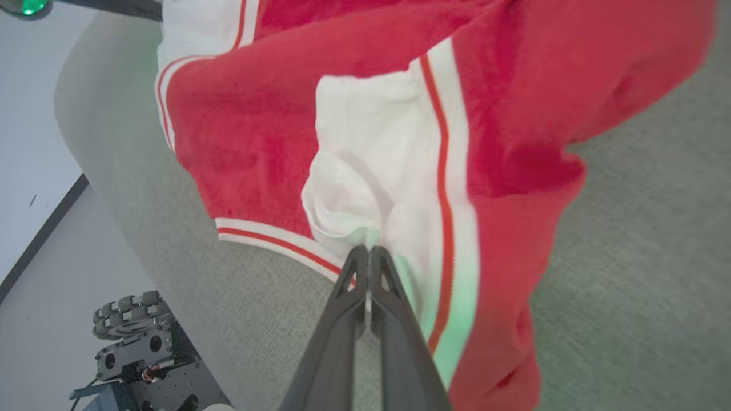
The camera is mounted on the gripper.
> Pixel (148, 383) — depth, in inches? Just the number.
16.9
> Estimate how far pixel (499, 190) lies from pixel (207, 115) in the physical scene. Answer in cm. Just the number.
16.5
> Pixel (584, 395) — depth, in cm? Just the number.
11.1
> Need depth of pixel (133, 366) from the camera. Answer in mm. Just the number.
424
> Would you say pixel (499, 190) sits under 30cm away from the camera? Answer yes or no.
Yes
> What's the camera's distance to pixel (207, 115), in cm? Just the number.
16.7
